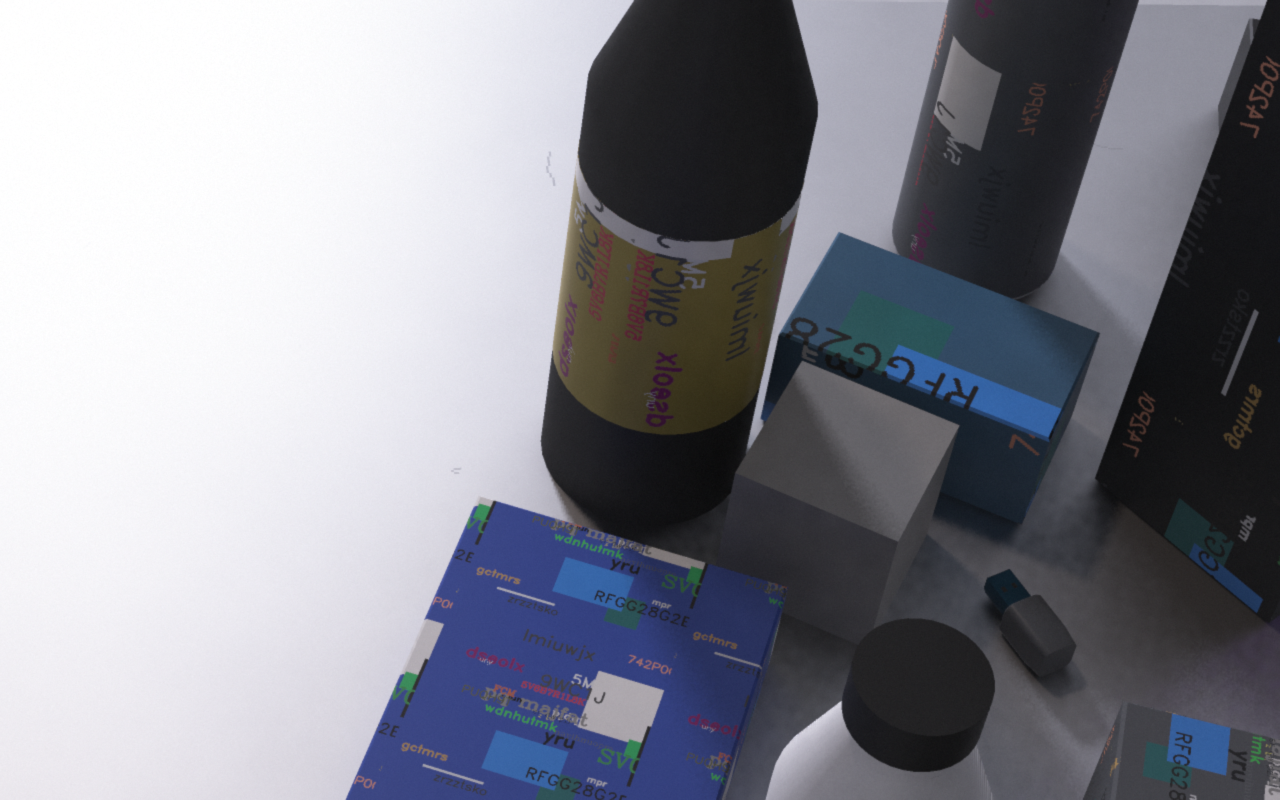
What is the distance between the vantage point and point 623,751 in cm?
70.0

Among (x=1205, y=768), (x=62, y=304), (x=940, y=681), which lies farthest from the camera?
(x=62, y=304)

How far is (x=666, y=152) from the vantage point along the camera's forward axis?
27.21 inches

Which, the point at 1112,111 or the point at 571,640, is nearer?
the point at 571,640

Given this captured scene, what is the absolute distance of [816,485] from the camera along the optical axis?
748 mm

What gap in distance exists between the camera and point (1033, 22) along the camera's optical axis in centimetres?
78.2

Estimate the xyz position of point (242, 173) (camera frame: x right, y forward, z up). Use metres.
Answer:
(-0.125, 0.872, 0.071)

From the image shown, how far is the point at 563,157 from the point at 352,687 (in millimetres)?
221

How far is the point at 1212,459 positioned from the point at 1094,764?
0.094 m

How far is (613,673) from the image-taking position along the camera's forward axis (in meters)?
0.716

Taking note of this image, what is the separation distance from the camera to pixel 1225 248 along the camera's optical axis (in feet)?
2.427

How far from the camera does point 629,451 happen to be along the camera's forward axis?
772mm

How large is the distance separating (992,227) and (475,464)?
0.174m

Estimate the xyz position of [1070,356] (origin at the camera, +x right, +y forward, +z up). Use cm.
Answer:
(12.5, 80.5, 1.3)

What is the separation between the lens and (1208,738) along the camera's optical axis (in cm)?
53.9

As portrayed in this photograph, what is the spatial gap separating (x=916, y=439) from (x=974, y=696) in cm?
19.9

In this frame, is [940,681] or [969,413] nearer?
[940,681]
